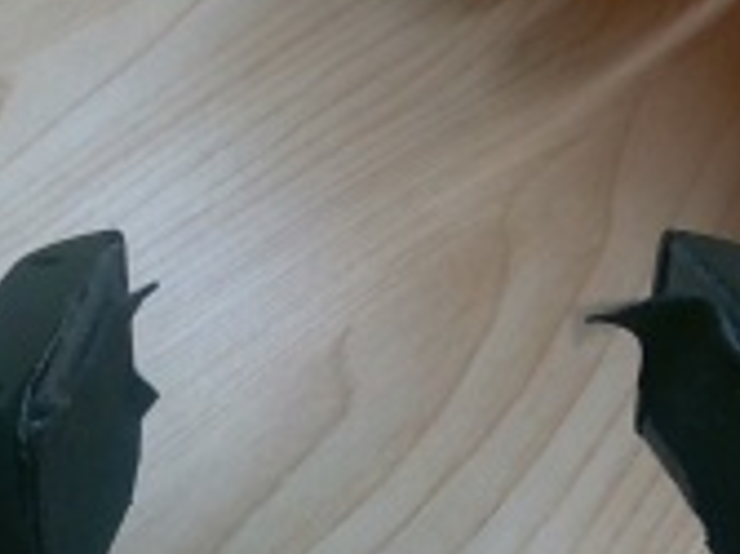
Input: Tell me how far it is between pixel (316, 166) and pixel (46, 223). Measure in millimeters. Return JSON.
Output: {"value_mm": 62}
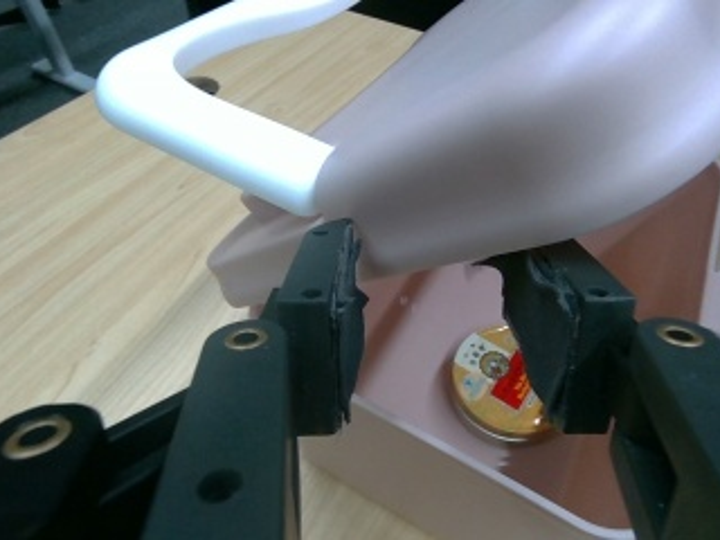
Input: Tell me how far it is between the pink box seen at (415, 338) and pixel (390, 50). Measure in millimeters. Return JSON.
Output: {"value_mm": 396}
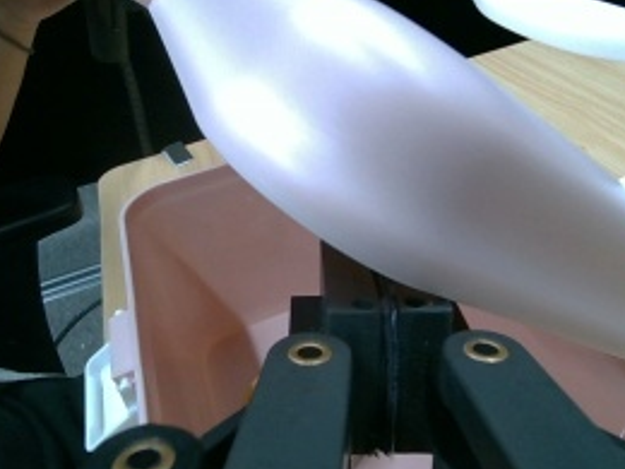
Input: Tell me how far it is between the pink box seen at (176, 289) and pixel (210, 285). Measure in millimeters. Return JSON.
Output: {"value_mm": 25}
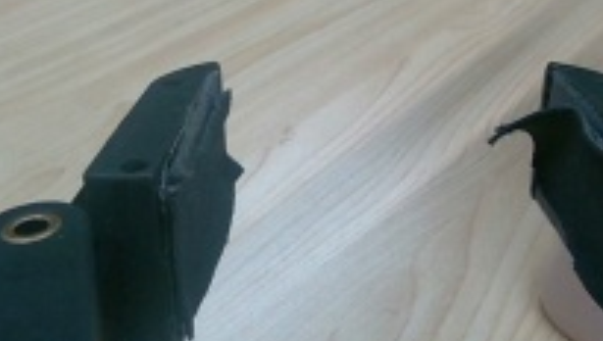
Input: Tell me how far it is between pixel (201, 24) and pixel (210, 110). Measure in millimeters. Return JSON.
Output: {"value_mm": 319}
